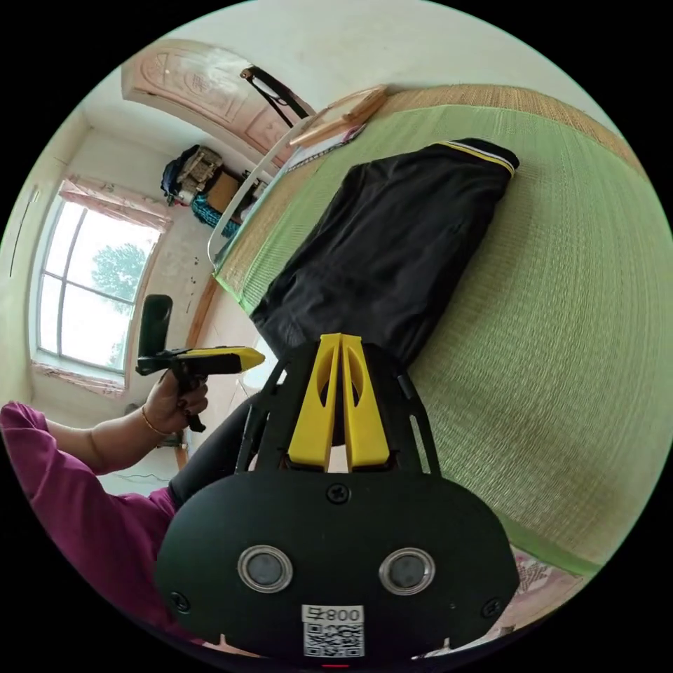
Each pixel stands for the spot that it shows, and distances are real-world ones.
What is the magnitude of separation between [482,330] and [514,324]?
3.5 cm

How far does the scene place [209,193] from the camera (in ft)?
4.599

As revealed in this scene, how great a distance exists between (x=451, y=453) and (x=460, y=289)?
6.72 inches

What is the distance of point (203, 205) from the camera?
1.463 metres

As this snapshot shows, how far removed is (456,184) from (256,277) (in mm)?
467

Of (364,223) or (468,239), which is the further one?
(364,223)

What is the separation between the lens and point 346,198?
1.000 ft

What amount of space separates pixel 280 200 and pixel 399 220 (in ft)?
1.755

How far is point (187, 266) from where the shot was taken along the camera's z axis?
82.84 inches

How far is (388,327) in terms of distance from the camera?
0.696 ft

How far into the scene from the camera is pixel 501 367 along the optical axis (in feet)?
0.481

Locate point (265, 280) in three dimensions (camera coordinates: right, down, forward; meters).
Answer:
(-0.177, -0.141, 0.432)

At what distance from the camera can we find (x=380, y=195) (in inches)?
10.12

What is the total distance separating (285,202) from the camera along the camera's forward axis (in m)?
0.521

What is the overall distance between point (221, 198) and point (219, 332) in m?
1.534

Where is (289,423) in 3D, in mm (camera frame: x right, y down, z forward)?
(-19, 31, 68)

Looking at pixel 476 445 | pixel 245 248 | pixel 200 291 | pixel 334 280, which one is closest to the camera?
pixel 476 445

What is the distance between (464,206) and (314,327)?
0.848ft

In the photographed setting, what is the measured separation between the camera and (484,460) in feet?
0.426

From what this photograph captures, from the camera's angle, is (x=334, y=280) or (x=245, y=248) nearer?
(x=334, y=280)

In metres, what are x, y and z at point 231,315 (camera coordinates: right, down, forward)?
(-1.223, -0.287, 2.009)

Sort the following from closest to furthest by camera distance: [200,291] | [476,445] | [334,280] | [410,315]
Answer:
[476,445] < [410,315] < [334,280] < [200,291]
